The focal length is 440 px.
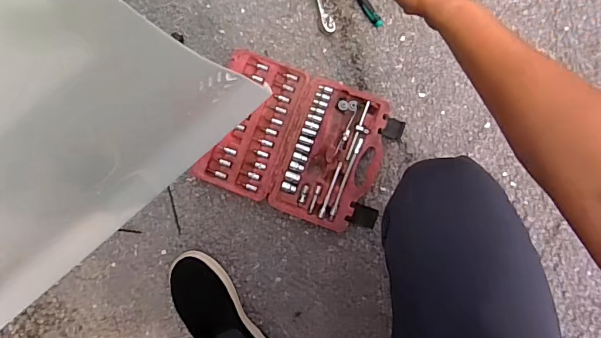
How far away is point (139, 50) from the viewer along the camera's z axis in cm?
17.1

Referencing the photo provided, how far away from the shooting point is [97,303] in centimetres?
86.5

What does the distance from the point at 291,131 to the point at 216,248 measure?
26.4cm

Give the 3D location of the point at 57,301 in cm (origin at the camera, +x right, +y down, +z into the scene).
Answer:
(-46.8, 25.4, 87.0)

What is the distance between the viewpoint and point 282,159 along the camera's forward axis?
796 millimetres

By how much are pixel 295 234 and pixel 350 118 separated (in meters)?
0.237

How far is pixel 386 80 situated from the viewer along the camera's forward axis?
795 millimetres

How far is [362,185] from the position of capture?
0.786 m

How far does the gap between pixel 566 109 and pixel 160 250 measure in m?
0.727

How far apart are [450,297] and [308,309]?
34.4 centimetres

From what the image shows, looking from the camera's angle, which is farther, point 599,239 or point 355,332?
point 355,332

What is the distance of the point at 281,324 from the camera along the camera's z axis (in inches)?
32.62

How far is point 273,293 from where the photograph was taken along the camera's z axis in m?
0.828

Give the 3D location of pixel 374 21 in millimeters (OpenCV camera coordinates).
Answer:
(134, -268, 785)

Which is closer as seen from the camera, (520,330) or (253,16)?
(520,330)

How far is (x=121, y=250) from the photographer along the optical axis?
856 millimetres

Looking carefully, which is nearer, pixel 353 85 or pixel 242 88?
pixel 242 88

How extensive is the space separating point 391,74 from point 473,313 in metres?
0.433

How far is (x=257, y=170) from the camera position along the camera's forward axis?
806 mm

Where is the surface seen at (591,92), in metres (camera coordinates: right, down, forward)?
(0.214, -0.057, 0.319)

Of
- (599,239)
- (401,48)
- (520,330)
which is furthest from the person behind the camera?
(401,48)

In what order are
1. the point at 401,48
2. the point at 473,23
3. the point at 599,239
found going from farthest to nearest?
1. the point at 401,48
2. the point at 473,23
3. the point at 599,239

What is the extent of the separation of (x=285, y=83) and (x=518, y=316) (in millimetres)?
512
